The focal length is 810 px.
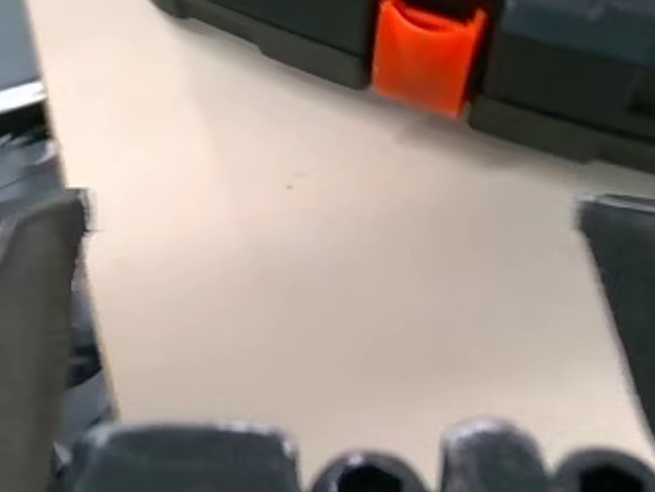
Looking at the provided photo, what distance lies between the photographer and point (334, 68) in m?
0.26

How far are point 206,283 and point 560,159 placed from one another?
0.383 feet

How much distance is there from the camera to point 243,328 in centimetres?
23.9

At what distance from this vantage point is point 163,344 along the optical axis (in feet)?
0.78

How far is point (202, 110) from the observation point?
0.27 metres

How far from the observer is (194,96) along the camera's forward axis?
0.895 ft

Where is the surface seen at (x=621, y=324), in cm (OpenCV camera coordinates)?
(3.5, 0.9, 9.8)

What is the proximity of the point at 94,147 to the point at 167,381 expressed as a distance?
8.5 centimetres

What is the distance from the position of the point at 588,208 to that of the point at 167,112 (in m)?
0.19

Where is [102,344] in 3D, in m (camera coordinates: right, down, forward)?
(-0.066, 0.029, 0.239)

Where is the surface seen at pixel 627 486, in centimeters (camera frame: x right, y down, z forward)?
(2.0, 1.6, 5.7)

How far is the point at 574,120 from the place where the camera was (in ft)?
0.78

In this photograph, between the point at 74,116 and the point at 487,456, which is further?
the point at 74,116

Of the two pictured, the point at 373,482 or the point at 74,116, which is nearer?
the point at 373,482

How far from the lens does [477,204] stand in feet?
0.82

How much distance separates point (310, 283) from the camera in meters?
0.24

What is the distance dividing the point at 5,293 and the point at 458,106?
18.9 centimetres

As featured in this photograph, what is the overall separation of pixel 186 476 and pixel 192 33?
250 millimetres

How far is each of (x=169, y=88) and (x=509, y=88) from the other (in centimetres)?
11.4

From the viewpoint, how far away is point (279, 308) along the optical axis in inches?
9.48
